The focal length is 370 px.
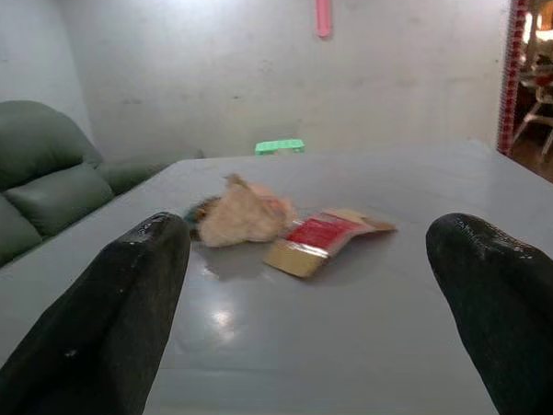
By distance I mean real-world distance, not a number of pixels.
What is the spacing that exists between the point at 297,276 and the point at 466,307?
31.3cm

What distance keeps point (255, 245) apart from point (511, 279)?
1.336 ft

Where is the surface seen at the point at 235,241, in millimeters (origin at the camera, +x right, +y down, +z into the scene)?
(-49, 40, 442)

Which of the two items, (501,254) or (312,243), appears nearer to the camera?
(501,254)

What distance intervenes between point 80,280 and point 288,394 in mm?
220

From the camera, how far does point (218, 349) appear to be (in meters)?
0.30

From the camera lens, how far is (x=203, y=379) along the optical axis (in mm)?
272

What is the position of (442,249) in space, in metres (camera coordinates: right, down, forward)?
(0.043, 0.011, 0.096)

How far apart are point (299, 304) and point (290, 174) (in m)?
0.51

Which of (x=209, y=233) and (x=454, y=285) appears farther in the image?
(x=209, y=233)

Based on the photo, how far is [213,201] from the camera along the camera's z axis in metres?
0.47

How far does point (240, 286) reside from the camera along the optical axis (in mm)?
387

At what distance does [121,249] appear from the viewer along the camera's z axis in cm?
7.8

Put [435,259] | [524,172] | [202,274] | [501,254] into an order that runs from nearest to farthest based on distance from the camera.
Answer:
[501,254] → [435,259] → [202,274] → [524,172]

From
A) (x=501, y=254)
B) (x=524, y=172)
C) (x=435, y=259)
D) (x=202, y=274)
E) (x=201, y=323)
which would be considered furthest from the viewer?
(x=524, y=172)

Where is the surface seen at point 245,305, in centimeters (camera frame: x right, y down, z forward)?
(-3.0, 9.3, 35.3)

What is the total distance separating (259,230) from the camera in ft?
1.47

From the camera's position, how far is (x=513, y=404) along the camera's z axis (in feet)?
0.23

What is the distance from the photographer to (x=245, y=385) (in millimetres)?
264

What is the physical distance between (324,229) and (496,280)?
366 mm

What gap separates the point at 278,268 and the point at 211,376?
0.15 meters

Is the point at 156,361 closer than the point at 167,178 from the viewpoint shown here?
Yes

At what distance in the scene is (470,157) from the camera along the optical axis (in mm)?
831
